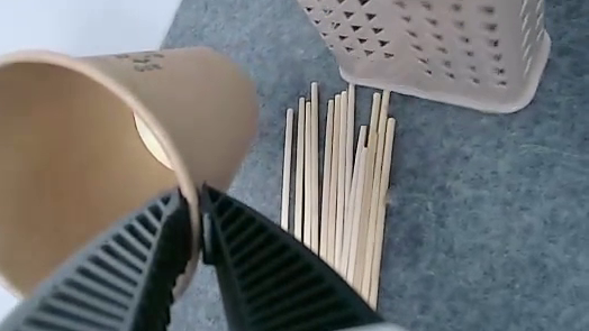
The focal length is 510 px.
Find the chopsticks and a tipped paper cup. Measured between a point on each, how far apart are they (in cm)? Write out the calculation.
Chopsticks: pixel (336, 173), depth ≈ 35.9 cm
Tipped paper cup: pixel (51, 163), depth ≈ 17.9 cm
Gap in the image plane ≈ 14.3 cm
Depth gap = 35.9 - 17.9 = 18.0 cm
Total distance = √(gap in the image plane² + depth gap²) = √(14.3² + 18.0²) = 23.0 cm
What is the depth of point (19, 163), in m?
0.170
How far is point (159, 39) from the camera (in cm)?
47.1
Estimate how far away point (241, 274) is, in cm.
9.6
